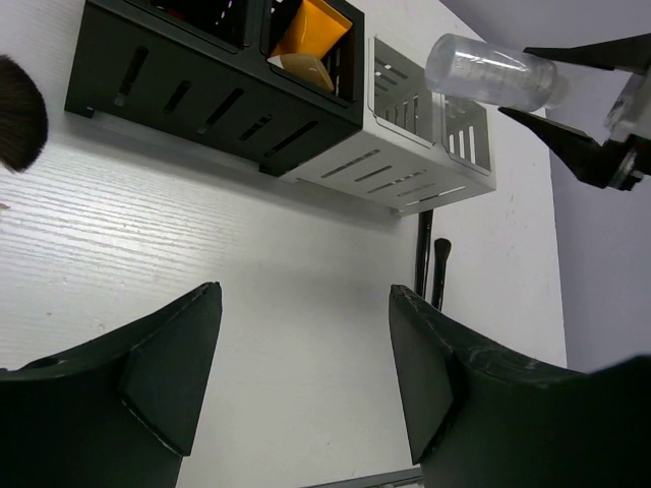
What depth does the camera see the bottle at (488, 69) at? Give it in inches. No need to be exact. 11 in.
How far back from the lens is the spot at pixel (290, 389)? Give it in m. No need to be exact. 0.38 m.
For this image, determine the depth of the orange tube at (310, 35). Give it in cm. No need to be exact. 31 cm.
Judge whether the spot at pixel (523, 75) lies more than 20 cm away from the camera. Yes.
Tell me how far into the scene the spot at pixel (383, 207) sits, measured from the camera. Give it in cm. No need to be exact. 50 cm.
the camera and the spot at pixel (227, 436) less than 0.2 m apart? No.
